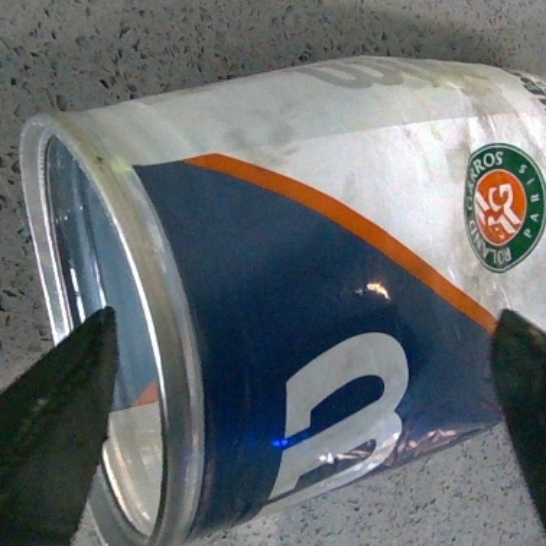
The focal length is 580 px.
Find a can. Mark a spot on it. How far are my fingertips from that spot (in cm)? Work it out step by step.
Where the fingertips would meet: pixel (297, 333), depth: about 10.2 cm
Can: pixel (306, 240), depth: about 9.3 cm
Forward = object depth - fingertip depth = 9.3 - 10.2 = -0.9 cm
Right of the fingertips: about 0.1 cm
Down from the fingertips: about -1.7 cm
Distance = sqrt(forward^2 + right^2 + down^2) = sqrt((-0.9)^2 + 0.1^2 + (-1.7)^2) = 1.9 cm
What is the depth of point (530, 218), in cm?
13.2
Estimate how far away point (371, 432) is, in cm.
10.1
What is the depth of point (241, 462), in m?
0.08
